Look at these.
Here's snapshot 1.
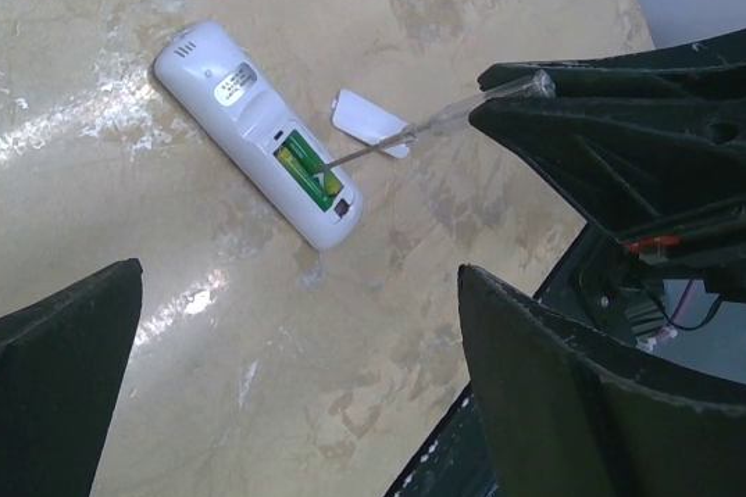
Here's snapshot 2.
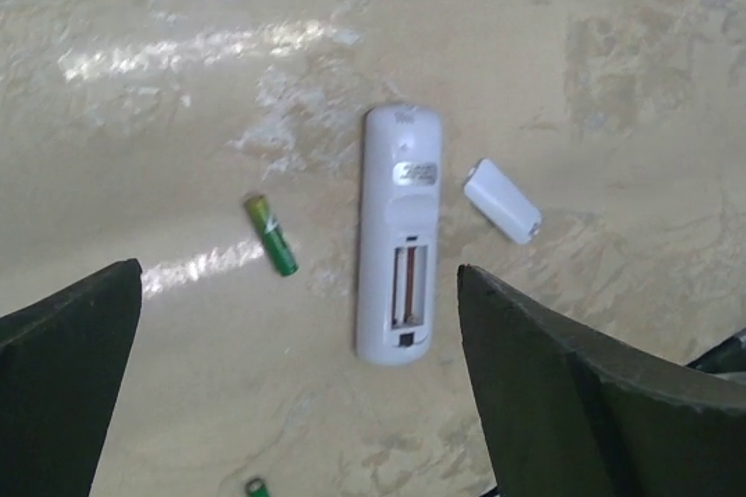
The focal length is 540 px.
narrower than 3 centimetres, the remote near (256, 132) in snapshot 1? Nope.
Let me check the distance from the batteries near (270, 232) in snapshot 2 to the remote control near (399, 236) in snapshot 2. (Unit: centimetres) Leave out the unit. 6.9
